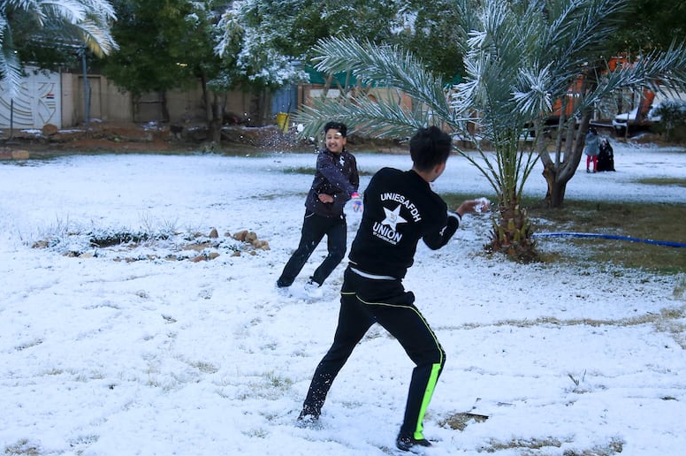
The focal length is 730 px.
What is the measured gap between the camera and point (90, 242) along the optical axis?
28.1 feet

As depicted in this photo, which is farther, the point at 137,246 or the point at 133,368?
the point at 137,246

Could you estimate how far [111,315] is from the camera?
19.6 feet

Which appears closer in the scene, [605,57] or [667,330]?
[667,330]

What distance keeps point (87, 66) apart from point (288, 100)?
27.8ft

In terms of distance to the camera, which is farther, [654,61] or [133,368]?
[654,61]

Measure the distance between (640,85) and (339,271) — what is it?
3752 millimetres

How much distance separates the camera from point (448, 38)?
11.4 metres

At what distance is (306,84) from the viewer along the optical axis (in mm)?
30300

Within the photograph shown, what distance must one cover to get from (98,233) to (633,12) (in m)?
7.16

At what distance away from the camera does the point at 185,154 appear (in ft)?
76.8

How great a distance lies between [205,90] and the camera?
983 inches

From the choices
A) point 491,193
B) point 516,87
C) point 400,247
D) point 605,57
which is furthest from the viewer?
point 491,193

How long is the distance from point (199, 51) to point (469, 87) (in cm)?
1654

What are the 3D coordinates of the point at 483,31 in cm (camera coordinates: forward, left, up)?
(764, -147, 206)

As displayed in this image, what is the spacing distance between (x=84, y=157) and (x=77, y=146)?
3.74 m

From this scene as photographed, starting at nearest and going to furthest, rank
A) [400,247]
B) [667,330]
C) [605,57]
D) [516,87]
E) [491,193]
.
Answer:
[400,247]
[667,330]
[516,87]
[605,57]
[491,193]

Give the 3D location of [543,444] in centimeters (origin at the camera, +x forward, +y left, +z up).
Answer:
(379, -104, -112)

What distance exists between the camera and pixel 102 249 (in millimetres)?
8233

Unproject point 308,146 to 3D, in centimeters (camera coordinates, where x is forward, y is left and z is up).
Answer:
(2769, 133, 310)

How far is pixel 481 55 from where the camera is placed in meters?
7.25

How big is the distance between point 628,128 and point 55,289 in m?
30.2

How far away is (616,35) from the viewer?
9.25 metres
